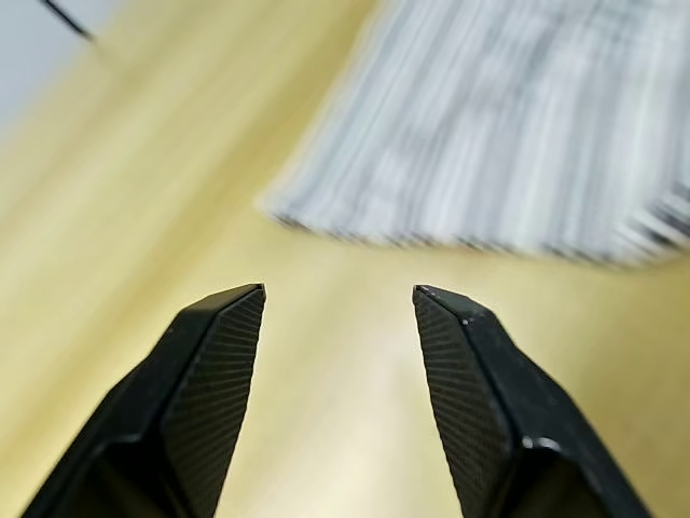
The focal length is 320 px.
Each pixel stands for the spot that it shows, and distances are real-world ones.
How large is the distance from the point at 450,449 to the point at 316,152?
216 mm

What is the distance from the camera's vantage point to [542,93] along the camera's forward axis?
18.1cm

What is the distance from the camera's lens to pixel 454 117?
0.662 feet

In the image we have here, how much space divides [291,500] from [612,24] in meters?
0.298

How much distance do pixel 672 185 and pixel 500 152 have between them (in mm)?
74

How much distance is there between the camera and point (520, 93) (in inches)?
7.41

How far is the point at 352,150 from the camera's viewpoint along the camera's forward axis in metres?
0.225

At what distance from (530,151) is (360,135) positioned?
11.0cm

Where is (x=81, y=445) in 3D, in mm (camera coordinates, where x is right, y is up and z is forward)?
(-42, -26, 50)

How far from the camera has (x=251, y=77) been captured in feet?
1.038

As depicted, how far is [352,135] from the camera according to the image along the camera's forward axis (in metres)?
0.231

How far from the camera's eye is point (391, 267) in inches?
6.90

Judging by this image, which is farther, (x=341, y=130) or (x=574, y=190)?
(x=341, y=130)

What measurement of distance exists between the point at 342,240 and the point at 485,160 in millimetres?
91

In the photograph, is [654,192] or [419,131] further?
[419,131]

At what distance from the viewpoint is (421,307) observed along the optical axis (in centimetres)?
9.3

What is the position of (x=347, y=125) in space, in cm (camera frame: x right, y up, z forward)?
(0.0, 11.0, 23.7)

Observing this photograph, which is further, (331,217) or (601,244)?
(331,217)

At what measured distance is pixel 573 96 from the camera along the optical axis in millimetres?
172

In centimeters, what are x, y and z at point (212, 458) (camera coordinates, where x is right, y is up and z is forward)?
(-2.7, -3.6, 6.5)

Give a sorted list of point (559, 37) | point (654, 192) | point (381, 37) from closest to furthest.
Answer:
1. point (654, 192)
2. point (559, 37)
3. point (381, 37)

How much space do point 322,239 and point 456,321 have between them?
0.144 meters

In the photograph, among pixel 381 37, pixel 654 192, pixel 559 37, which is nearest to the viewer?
pixel 654 192
